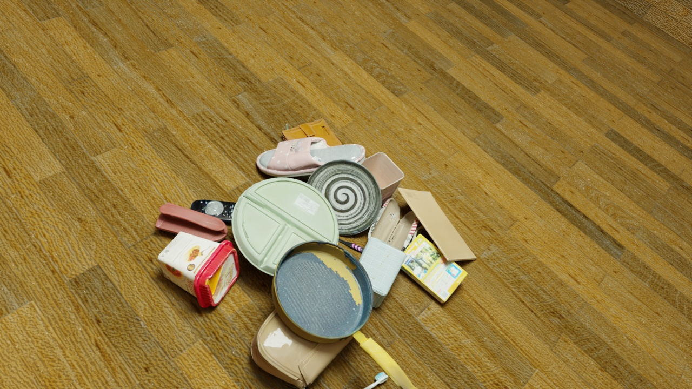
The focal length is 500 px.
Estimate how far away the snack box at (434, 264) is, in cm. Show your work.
Edges: (406, 247), (456, 289)
True size ≈ 14.6 cm
Size in pixels = sqrt((456 - 406)^2 + (289 - 247)^2) = 65 px
Distance from the camera = focal length * true size / size in pixels = 500 * 14.6 / 65 = 112.3 cm
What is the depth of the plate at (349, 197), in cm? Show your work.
Edges: (325, 163), (367, 229)
True size ≈ 17.9 cm
Size in pixels = sqrt((367 - 325)^2 + (229 - 163)^2) = 78 px
Distance from the camera = focal length * true size / size in pixels = 500 * 17.9 / 78 = 114.7 cm
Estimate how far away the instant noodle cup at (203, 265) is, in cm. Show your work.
Edges: (173, 238), (231, 286)
True size ≈ 14.9 cm
Size in pixels = sqrt((231 - 173)^2 + (286 - 238)^2) = 75 px
Distance from the camera = focal length * true size / size in pixels = 500 * 14.9 / 75 = 99.3 cm
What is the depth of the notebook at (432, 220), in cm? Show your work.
Edges: (398, 189), (475, 258)
True size ≈ 25.0 cm
Size in pixels = sqrt((475 - 398)^2 + (258 - 189)^2) = 103 px
Distance from the camera = focal length * true size / size in pixels = 500 * 25.0 / 103 = 121.4 cm
